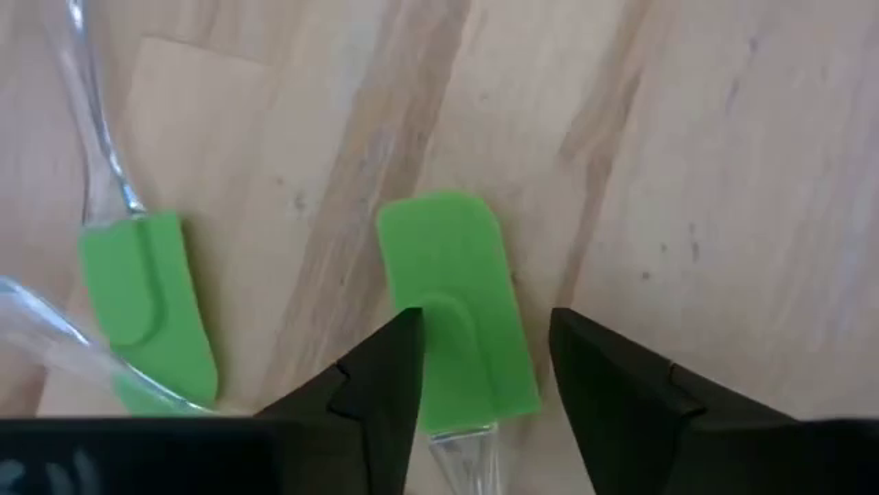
Q1. Estimate depth: the green-headed spatula near (458, 319). Use millimetres.
A1. Estimated at 104 mm.

Q2. How far must the arm move sideways so the gripper is aligned with the green-headed spatula near (458, 319) (millimetres)?
A2. 7 mm left, more or less.

Q3. What's the vertical misalignment between the gripper heading and the green-headed spatula near (458, 319), seen in the wrist cam (millimetres)?
A3. 4 mm up in the tool frame.

